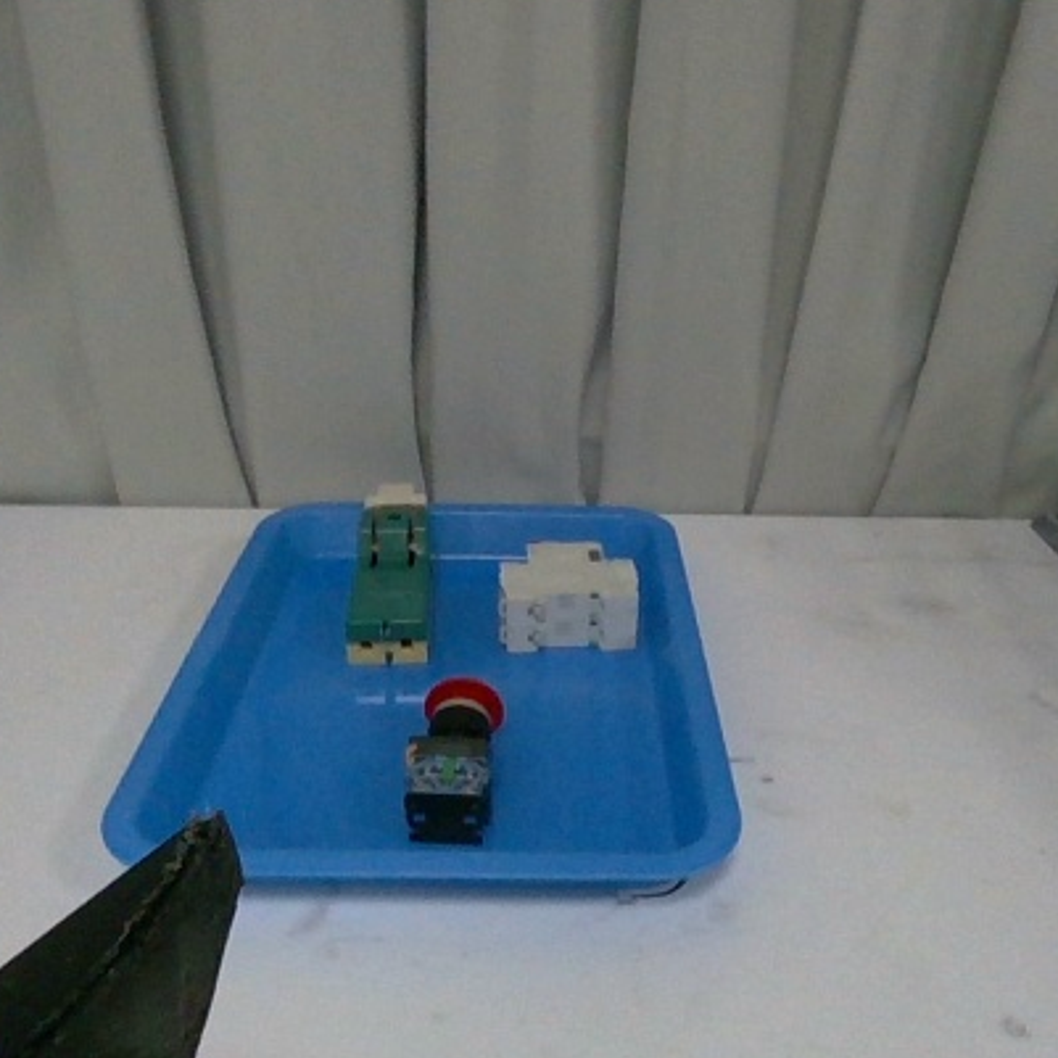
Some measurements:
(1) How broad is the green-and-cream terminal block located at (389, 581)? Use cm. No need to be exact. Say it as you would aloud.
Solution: four centimetres
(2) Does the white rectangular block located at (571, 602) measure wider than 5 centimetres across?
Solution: yes
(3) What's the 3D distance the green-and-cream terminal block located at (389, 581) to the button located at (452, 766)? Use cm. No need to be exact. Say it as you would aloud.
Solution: seventeen centimetres
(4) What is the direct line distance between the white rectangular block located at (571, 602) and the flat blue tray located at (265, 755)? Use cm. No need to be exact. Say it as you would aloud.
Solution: eighteen centimetres
